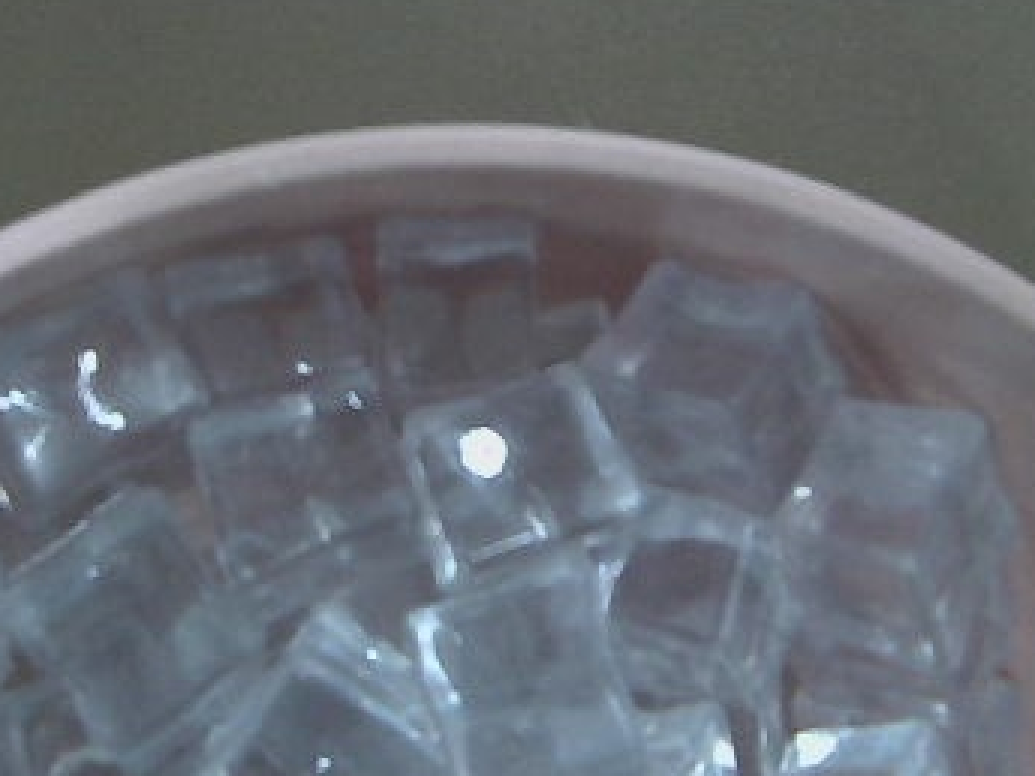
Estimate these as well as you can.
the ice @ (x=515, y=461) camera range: 16.7cm
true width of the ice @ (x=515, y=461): 2.4cm
